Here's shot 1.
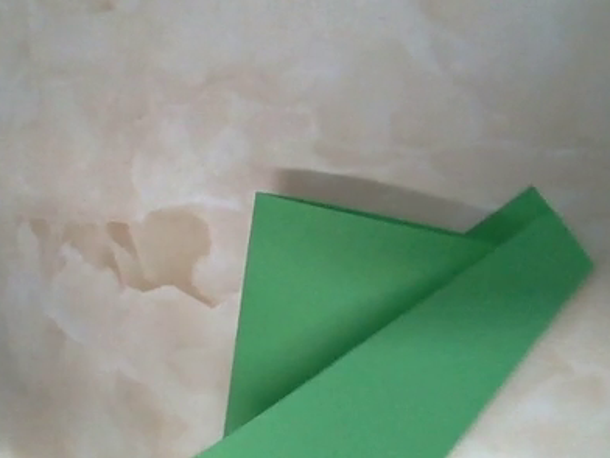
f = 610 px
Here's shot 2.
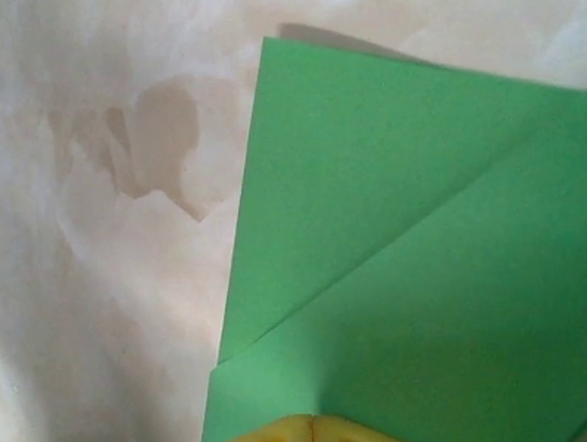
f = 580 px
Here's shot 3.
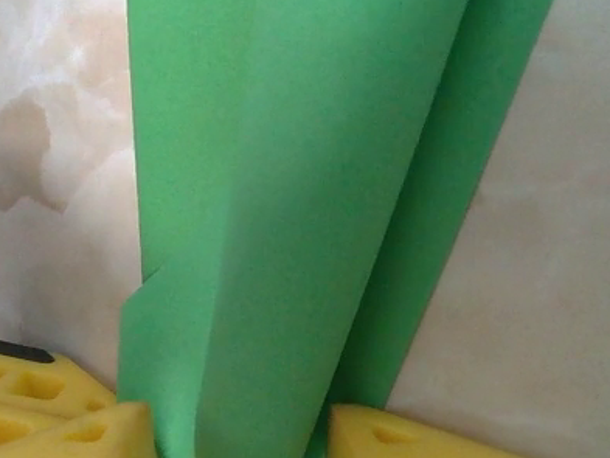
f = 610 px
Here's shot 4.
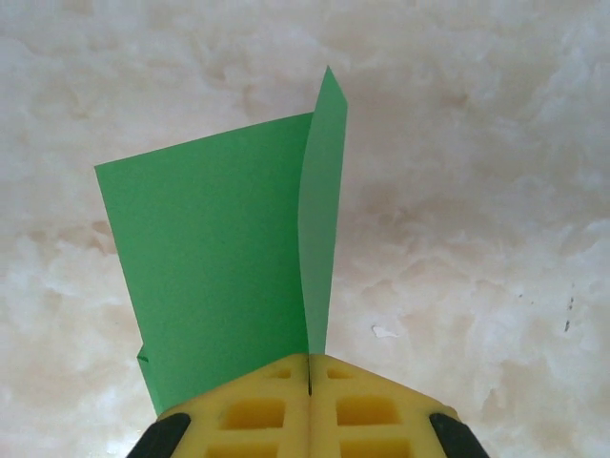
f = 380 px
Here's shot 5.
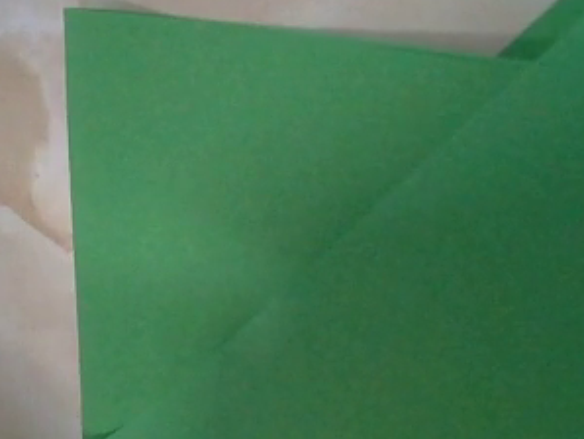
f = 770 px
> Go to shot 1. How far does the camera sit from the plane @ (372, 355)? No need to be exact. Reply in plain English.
In camera coordinates, the plane @ (372, 355) has a depth of 13 centimeters.
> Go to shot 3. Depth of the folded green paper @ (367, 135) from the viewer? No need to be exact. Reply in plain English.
Relative to the camera, the folded green paper @ (367, 135) sits at a depth of 7 centimeters.
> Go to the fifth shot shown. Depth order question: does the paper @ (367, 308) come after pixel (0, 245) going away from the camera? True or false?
false
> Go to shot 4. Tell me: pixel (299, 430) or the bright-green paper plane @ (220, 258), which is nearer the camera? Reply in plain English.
Looking at pixel (299, 430) and the bright-green paper plane @ (220, 258), what sits nearer the lens is pixel (299, 430).
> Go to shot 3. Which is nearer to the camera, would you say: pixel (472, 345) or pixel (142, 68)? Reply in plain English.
Between pixel (472, 345) and pixel (142, 68), the one that comes first in depth is pixel (472, 345).
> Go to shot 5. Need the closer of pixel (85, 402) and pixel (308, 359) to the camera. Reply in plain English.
Comparing pixel (85, 402) with pixel (308, 359), the nearer to the camera is pixel (308, 359).
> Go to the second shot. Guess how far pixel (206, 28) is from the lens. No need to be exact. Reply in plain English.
Pixel (206, 28) is at a depth of 11 centimeters.
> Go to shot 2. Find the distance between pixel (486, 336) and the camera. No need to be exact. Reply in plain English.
Pixel (486, 336) appears at a camera distance of 7 centimeters.
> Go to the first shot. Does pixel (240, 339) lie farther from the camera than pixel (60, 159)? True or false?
false
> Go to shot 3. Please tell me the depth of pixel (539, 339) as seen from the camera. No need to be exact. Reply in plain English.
The range from the camera to pixel (539, 339) is 8 centimeters.
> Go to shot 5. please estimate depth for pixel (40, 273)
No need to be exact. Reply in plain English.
The depth of pixel (40, 273) is 11 centimeters.
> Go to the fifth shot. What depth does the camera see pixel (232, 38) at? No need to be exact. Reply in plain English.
The camera depth at pixel (232, 38) is 8 centimeters.
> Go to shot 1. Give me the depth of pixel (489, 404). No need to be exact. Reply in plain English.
Pixel (489, 404) appears at a camera distance of 14 centimeters.
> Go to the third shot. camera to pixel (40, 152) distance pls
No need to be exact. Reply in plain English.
Pixel (40, 152) lies at roughly 14 centimeters from the camera.
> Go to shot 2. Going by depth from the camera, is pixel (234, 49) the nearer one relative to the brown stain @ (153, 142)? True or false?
true
